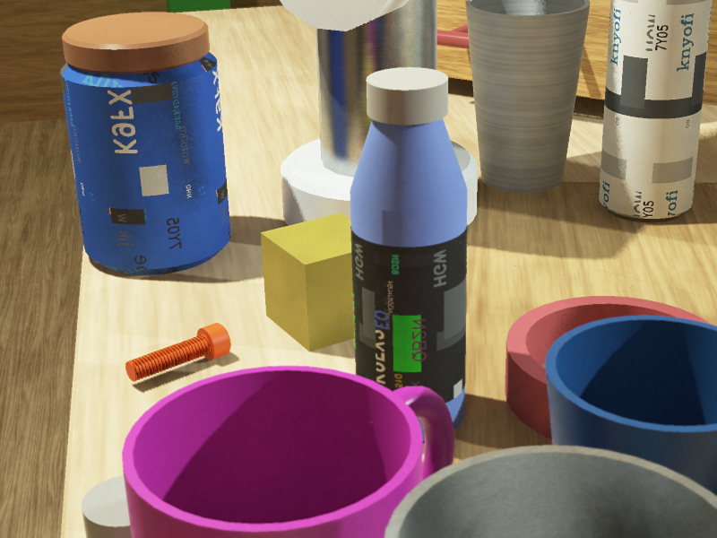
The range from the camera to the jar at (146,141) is 60 cm.
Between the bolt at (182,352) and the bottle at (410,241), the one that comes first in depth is the bottle.
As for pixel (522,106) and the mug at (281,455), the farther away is pixel (522,106).
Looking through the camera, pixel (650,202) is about 66 cm away.
